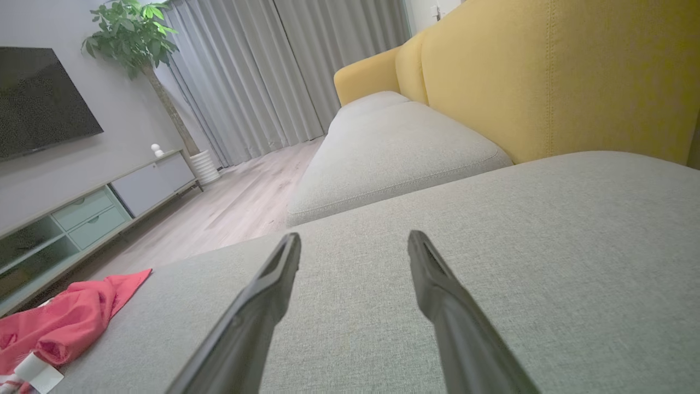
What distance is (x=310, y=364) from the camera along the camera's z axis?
21.8cm

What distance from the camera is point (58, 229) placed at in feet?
5.310

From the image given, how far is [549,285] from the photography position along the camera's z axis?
0.212 metres

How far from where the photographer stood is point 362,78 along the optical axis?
100.43 inches

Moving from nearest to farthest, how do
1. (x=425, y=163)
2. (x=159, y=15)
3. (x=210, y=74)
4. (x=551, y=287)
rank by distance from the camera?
(x=551, y=287) < (x=425, y=163) < (x=159, y=15) < (x=210, y=74)

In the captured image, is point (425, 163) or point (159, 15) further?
point (159, 15)

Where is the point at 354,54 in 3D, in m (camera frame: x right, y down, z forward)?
(0.045, -1.992, 3.236)

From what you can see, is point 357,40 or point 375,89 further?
point 357,40

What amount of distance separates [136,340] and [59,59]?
3098mm

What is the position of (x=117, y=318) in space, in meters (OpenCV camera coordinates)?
(-0.342, 0.146, 0.384)

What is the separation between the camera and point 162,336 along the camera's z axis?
308mm

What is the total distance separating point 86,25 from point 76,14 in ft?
0.346

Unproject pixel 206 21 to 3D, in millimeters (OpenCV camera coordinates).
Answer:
(-1710, -2348, 3115)

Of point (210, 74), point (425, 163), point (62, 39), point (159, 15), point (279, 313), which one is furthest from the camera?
point (210, 74)

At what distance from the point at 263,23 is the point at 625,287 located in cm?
394.9

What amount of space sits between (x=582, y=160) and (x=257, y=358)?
49.2cm

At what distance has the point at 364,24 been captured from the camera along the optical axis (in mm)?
3090

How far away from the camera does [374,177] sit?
2.079ft

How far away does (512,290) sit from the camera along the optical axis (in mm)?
219

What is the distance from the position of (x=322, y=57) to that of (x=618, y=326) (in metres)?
3.745

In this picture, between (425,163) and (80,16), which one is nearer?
(425,163)

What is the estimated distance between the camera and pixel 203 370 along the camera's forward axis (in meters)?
0.057

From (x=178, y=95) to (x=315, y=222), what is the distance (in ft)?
12.603
